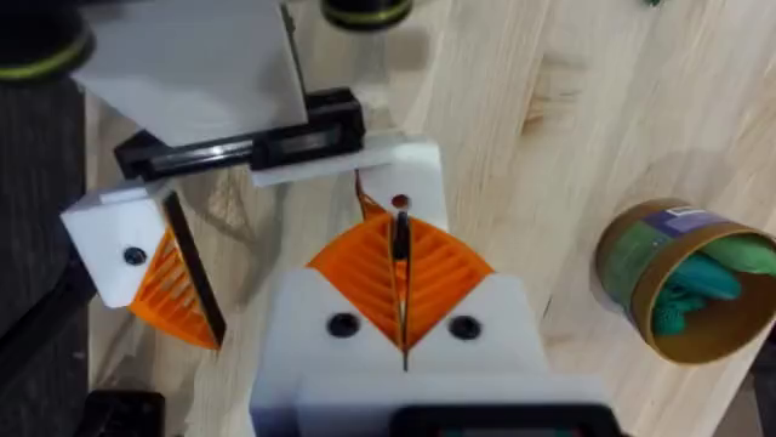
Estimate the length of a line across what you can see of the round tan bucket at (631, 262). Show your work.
Real span ≈ 13.7 cm
Edge pixels: (658, 354), (711, 213)
Span in the image = √((711 − 658)² + (354 − 213)²) = 151 px
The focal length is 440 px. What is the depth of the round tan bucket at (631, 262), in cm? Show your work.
Depth = focal length × real span ÷ span in the image = 440 × 13.7 ÷ 151 = 39.9 cm
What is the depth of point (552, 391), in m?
0.097
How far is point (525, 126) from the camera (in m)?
0.407
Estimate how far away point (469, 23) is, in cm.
36.7
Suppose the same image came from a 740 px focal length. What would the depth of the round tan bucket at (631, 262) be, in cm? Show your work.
Depth = focal length × real span ÷ span in the image = 740 × 13.7 ÷ 151 = 67.1 cm
